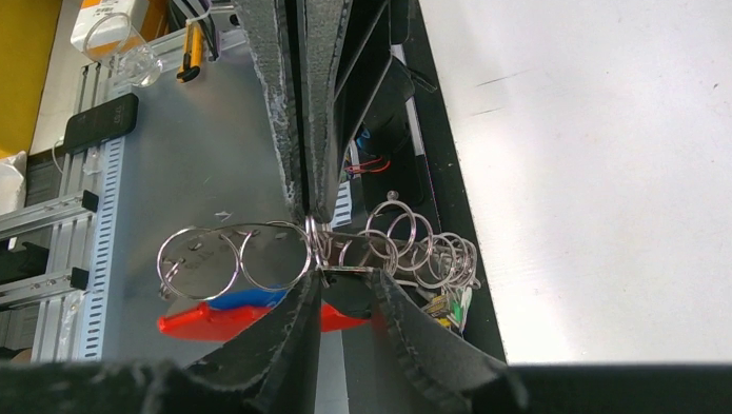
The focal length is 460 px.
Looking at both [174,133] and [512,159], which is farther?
[174,133]

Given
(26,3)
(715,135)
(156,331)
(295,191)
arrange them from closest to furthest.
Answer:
(295,191) → (715,135) → (156,331) → (26,3)

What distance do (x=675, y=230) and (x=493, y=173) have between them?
18.2cm

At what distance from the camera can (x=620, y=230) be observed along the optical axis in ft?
1.504

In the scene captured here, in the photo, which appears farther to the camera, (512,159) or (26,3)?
(26,3)

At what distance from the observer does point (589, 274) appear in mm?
450

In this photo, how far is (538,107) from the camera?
536 mm

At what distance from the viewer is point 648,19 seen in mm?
541

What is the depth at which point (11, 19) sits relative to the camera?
206.9 cm

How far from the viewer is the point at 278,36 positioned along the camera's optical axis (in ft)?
0.418

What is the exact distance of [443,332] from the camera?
92 millimetres

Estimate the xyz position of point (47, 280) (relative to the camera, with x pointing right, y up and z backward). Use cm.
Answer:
(-45.7, -10.6, -62.6)

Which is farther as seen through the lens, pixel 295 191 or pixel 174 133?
pixel 174 133

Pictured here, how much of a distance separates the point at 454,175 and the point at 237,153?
0.308 metres

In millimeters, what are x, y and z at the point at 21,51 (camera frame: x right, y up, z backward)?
(-1634, 739, -2101)

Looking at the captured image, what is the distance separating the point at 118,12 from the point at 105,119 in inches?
20.81

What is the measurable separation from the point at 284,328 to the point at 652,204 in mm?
475

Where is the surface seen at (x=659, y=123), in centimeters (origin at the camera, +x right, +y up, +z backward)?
(30.8, 8.7, -49.0)

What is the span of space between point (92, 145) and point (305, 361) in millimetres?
787

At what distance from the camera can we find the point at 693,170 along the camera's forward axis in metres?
0.461

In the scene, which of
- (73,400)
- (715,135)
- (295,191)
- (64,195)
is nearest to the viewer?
(73,400)

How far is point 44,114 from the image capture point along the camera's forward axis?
2.109 meters

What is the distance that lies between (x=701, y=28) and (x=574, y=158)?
205mm
